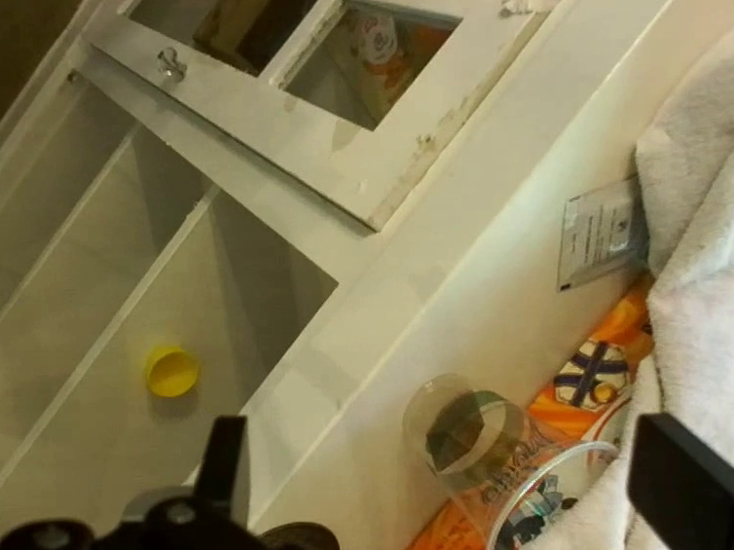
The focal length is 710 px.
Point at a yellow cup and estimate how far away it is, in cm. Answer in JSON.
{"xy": [173, 368], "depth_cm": 79.0}
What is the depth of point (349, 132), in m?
0.547
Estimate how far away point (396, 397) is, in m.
0.437
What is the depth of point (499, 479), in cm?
41.1
